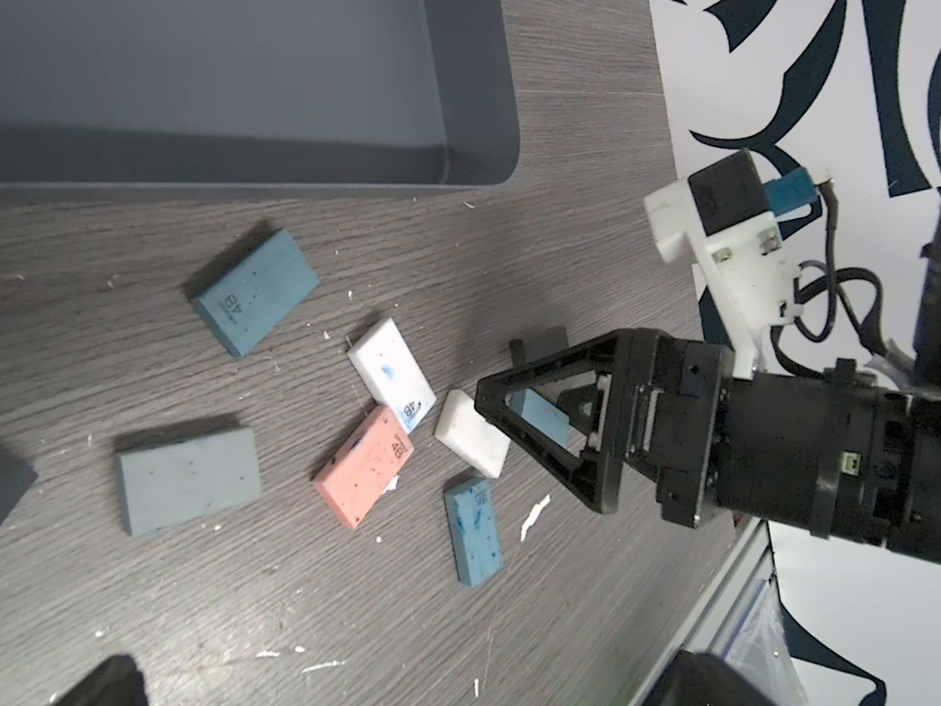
Vertical direction in the photo, the blue eraser at (254, 301) to the pink eraser at (366, 465): down.
Horizontal centring requires the blue eraser at (254, 301) to move toward the right.
